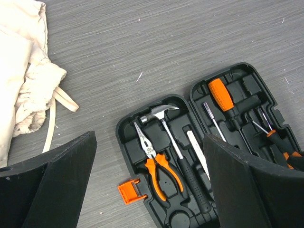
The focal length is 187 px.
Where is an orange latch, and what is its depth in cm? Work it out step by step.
Pixel: (130, 192)
Endpoints: (127, 180), (136, 200)
Size in pixels = √((136 - 127)² + (200 - 180)²) = 22 px
Actual size ≈ 3.9 cm
Depth = focal length × actual size / size in pixels = 187 × 3.9 / 22 = 33.1 cm
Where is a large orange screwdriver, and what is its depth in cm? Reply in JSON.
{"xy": [223, 95], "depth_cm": 34.6}
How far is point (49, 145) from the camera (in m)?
0.35
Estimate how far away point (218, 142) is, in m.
0.12
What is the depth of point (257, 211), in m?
0.07
